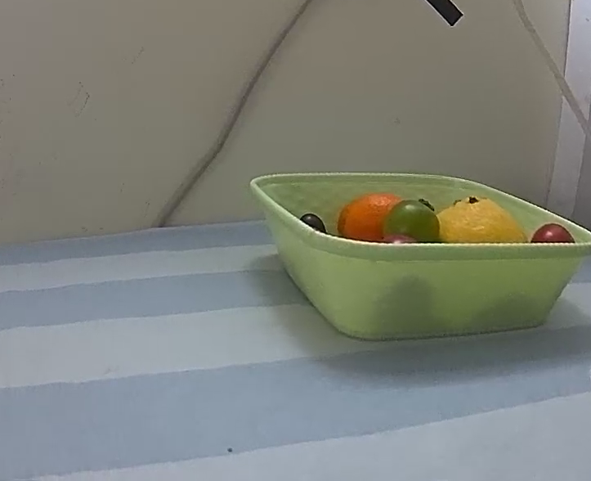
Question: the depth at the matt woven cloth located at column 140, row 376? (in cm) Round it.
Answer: about 26 cm

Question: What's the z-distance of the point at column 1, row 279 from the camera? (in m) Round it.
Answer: about 0.37 m

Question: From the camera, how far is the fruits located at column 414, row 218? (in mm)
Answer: about 317 mm

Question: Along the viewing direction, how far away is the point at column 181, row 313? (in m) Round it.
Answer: about 0.32 m

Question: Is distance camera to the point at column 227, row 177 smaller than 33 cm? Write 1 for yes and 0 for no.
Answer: 0

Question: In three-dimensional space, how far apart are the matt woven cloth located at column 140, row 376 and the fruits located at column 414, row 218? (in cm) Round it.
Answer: about 16 cm

